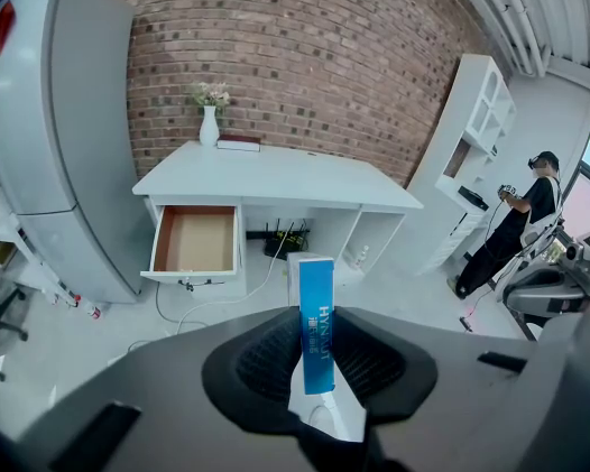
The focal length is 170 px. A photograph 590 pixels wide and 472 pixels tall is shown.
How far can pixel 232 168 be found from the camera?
66.8 cm

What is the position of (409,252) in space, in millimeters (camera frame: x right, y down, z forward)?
(1086, 174, 1405)

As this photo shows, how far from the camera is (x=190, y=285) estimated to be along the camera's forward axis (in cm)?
52.0

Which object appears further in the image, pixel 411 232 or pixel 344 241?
pixel 411 232

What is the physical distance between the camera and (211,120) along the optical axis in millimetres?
758

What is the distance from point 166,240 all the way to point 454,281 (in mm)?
2362

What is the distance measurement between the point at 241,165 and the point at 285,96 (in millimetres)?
553

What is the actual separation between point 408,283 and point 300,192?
4.464 ft

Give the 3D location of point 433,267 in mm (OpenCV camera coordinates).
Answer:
(1391, 343, 1394)

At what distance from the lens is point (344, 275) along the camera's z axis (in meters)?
1.186

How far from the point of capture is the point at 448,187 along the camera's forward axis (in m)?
1.210

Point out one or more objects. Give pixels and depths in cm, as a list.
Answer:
- open drawer (194, 242): 67.6 cm
- box (316, 289): 10.3 cm

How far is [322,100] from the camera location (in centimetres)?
87.7

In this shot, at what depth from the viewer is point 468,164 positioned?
1.236 meters

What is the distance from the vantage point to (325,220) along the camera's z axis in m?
1.138

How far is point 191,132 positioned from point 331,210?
0.992m

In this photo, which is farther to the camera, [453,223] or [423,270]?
[423,270]
